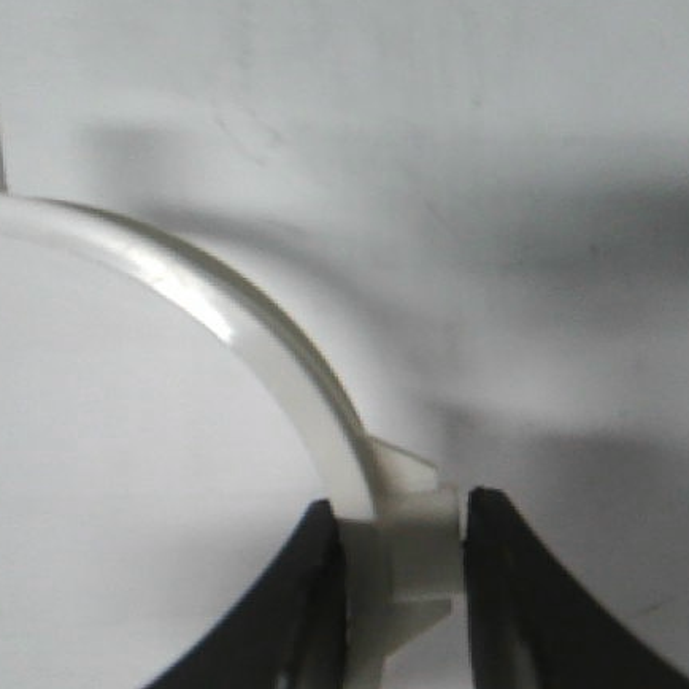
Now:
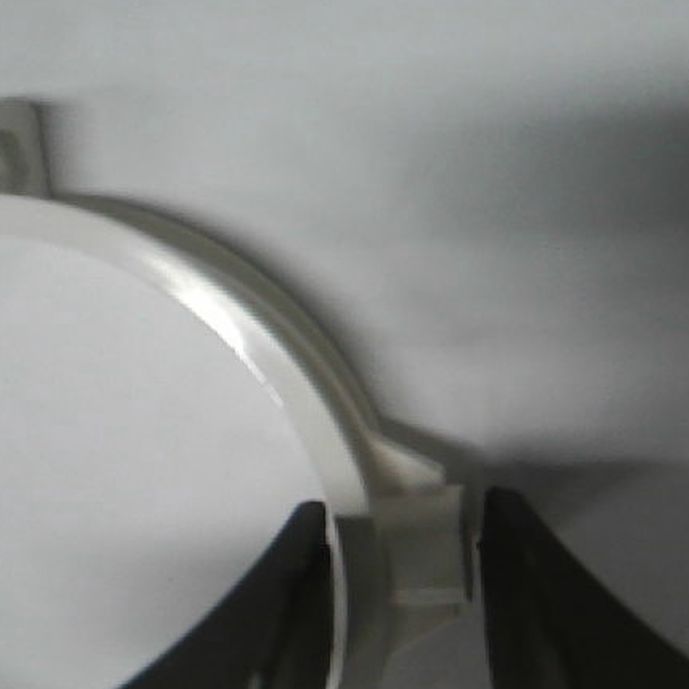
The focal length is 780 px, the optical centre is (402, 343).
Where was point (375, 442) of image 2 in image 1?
moved
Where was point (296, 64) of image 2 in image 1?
out of view
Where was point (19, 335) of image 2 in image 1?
out of view
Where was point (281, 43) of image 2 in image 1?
out of view
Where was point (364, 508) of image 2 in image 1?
moved
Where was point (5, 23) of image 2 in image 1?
out of view
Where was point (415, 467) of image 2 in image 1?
moved
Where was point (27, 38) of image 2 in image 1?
out of view
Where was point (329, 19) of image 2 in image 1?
out of view
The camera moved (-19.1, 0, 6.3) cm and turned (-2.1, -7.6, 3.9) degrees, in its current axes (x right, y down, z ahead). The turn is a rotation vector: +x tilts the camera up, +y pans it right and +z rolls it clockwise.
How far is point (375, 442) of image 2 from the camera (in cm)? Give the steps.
In image 1: it moved, so can't triangulate
Depth ≈ 11.6 cm
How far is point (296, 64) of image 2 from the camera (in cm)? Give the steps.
In image 1: out of view, so can't triangulate
Depth ≈ 12.4 cm
